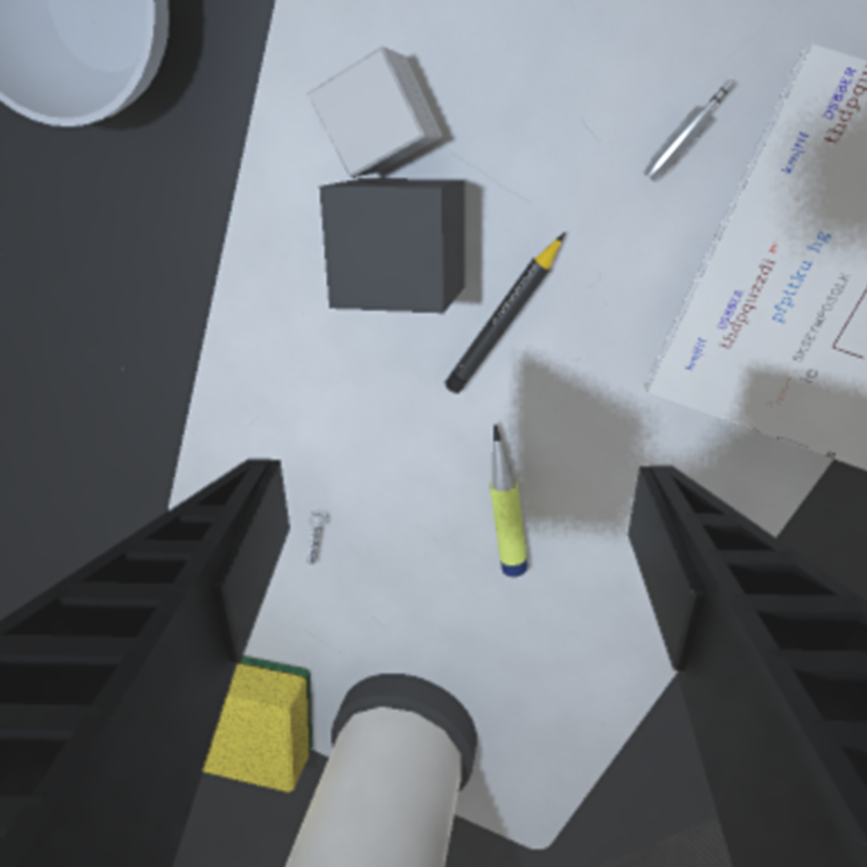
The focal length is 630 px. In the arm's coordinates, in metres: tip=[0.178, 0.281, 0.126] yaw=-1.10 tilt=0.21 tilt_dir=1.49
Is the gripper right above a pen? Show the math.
Pen: at (503, 318)
Where the gripper would land: (527, 301)
Error right in the image ≈ -0.010 m
Error up in the image ≈ -0.008 m
Image right, in the arm's axes = (cos(yaw), sin(yaw)) = (cos(-1.10), sin(-1.10)) = (0.454, -0.891)
Image up, in the arm's axes = (-sin(yaw), cos(yaw)) = (0.891, 0.454)
Move = error right * image right + error up * image up = -0.010 * (0.454, -0.891) + (-0.008) * (0.891, 0.454) = (-0.012, 0.005) m
Goal = tip + move = (0.178, 0.281) + (-0.012, 0.005) = (0.166, 0.286) m
Length of the move = sqrt((-0.012)^2 + 0.005^2) = 0.013 m
Lined up (within 0.02 m)? 0.013 < 0.02, so yes
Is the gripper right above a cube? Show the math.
Cube: at (395, 244)
Where the gripper would land: (527, 301)
Error right in the image ≈ -0.048 m
Error up in the image ≈ 0.030 m
Image right, in the arm's axes = (cos(yaw), sin(yaw)) = (cos(-1.10), sin(-1.10)) = (0.454, -0.891)
Image up, in the arm's axes = (-sin(yaw), cos(yaw)) = (0.891, 0.454)
Move = error right * image right + error up * image up = -0.048 * (0.454, -0.891) + 0.030 * (0.891, 0.454) = (0.005, 0.056) m
Goal = tip + move = (0.178, 0.281) + (0.005, 0.056) = (0.183, 0.337) m
Length of the move = sqrt(0.005^2 + 0.056^2) = 0.056 m
Lined up (within 0.02 m)? 0.056 >= 0.02, so no
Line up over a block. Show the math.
Block: at (374, 113)
Where the gripper would land: (527, 301)
Error right in the image ≈ -0.059 m
Error up in the image ≈ 0.076 m
Image right, in the arm's axes = (cos(yaw), sin(yaw)) = (cos(-1.10), sin(-1.10)) = (0.454, -0.891)
Image up, in the arm's axes = (-sin(yaw), cos(yaw)) = (0.891, 0.454)
Move = error right * image right + error up * image up = -0.059 * (0.454, -0.891) + 0.076 * (0.891, 0.454) = (0.041, 0.087) m
Goal = tip + move = (0.178, 0.281) + (0.041, 0.087) = (0.219, 0.368) m
Length of the move = sqrt(0.041^2 + 0.087^2) = 0.096 m
Lined up before the move (within 0.02 m)? 0.096 >= 0.02, so no
